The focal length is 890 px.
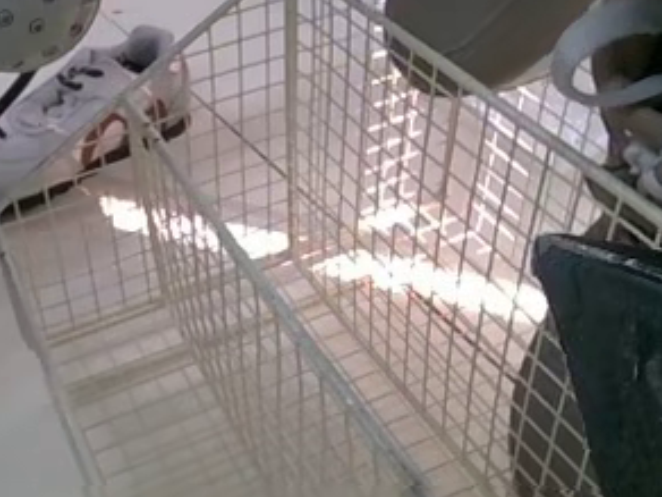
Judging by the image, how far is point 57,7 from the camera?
0.27m

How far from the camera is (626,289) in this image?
8.8 centimetres

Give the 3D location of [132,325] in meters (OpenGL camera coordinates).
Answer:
(-0.098, -0.038, -0.420)

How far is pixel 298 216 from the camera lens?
0.43 metres

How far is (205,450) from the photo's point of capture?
374 mm

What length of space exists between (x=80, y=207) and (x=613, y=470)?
43.6 cm

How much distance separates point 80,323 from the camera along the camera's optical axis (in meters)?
0.42

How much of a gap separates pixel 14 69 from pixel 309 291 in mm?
198

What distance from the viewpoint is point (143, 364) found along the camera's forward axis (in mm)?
404

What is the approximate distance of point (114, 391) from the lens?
394 millimetres

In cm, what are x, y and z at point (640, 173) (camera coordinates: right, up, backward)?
(6.0, 1.5, -18.5)

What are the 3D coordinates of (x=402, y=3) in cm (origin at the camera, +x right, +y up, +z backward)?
(2.1, 7.7, -28.3)

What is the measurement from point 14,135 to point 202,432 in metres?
0.22

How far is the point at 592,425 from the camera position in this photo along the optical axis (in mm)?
95

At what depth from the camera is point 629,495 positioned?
88 millimetres
